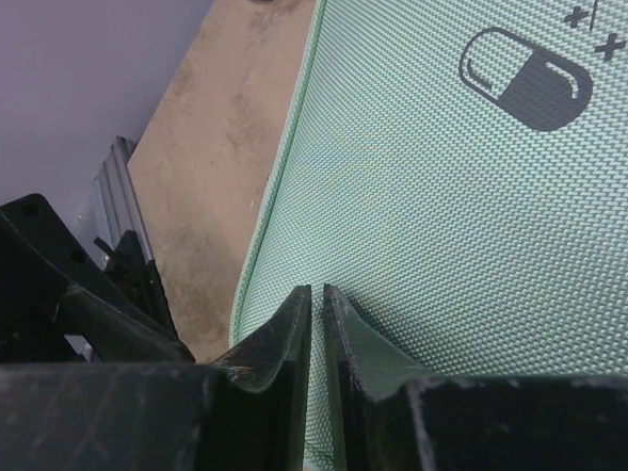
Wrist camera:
(1) Determine the distance from the surface at (556, 115) to the surface at (142, 281).
Solution: roughly 41.6 cm
(2) What depth does the camera see the surface at (146, 385) at?
Solution: About 3.3 cm.
(3) Report the depth value at the surface at (556, 115).
Solution: I'd say 10.6 cm.
(4) Is the surface at (403, 21) set back farther from the camera than the surface at (142, 281)?
Solution: Nope.
(5) Work out how far the surface at (0, 274) is from the surface at (403, 21).
Solution: ~21.3 cm
(6) The surface at (158, 79): more than 100 cm from the lens or not?
Solution: Nope.
(7) Estimate the real-world distance between the surface at (146, 385) and the surface at (140, 181).
Solution: Around 54.5 cm, point to point.
